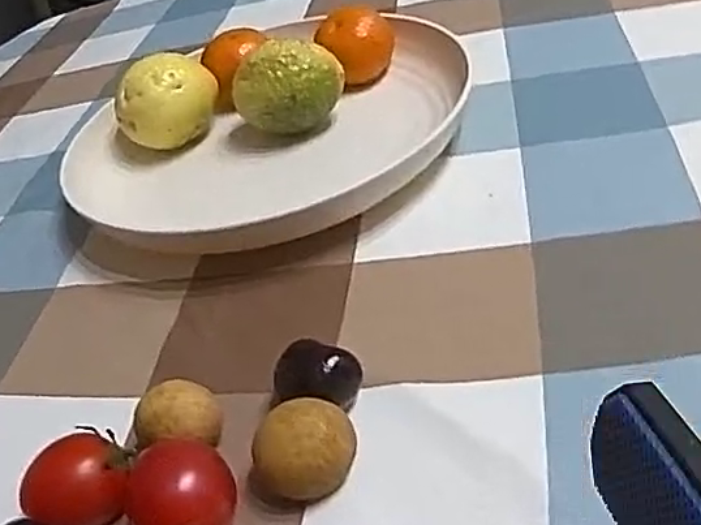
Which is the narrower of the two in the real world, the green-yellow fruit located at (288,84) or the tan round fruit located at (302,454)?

tan round fruit

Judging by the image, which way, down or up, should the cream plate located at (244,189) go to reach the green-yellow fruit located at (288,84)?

up

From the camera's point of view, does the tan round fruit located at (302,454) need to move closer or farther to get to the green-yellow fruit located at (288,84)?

farther

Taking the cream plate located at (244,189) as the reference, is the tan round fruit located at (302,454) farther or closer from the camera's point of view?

closer

